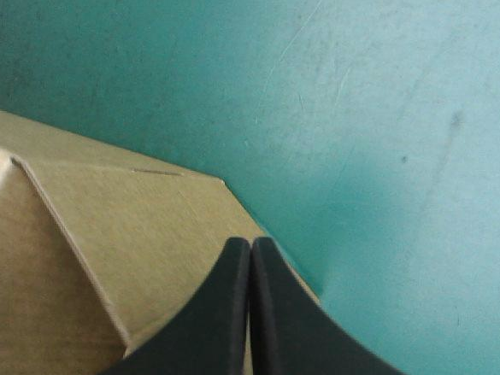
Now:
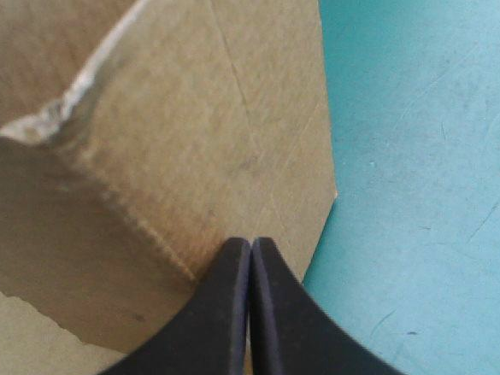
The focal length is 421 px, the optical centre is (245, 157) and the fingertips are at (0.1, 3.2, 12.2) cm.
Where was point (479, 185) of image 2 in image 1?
[332, 150]
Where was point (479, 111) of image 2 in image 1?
[330, 73]
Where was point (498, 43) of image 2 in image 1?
out of view
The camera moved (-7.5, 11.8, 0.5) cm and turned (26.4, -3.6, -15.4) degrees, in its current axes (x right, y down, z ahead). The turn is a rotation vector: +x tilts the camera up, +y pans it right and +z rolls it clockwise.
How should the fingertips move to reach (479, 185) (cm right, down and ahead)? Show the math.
Match in image 1: (332, 150)
Lens distortion: small
With the camera's turn undone = (332, 150) rotated by (-26.4, 3.6, 15.4) degrees = (342, 389)
Disparity in y = 389 - 185 = 204 px
Pixels from centre = 389 - 157 = 232 px
Depth = (focal length × move down - pixels from centre × move ahead) / disparity = (421 × 11.8 - 232 × 0.5) / 204 = (4967.8 - 116) / 204 = 4851.8 / 204 = 23.8 cm
Right of the camera = (x - centre x) × depth / focal length = (479 - 245) × 23.8 / 421 = 13.2 cm
Down from the camera = (y - centre y) × depth / focal length = (185 - 157) × 23.8 / 421 = 1.6 cm
From the fingertips = (right, down, depth) - fingertips = (13.2, 1.6, 23.8) - (0.1, 3.2, 12.2) = (13.1, -1.6, 11.6) cm
Between the fingers? no
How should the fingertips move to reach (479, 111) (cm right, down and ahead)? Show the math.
Match in image 1: (330, 73)
Lens distortion: small
With the camera's turn undone = (330, 73) rotated by (-26.4, 3.6, 15.4) degrees = (354, 300)
Disparity in y = 300 - 111 = 189 px
Pixels from centre = 300 - 157 = 143 px
Depth = (focal length × move down - pixels from centre × move ahead) / disparity = (421 × 11.8 - 143 × 0.5) / 189 = (4967.8 - 71.5) / 189 = 4896.3 / 189 = 25.9 cm
Right of the camera = (x - centre x) × depth / focal length = (479 - 245) × 25.9 / 421 = 14.4 cm
Down from the camera = (y - centre y) × depth / focal length = (111 - 157) × 25.9 / 421 = -2.8 cm
From the fingertips = (right, down, depth) - fingertips = (14.4, -2.8, 25.9) - (0.1, 3.2, 12.2) = (14.3, -6.0, 13.7) cm
Between the fingers? no
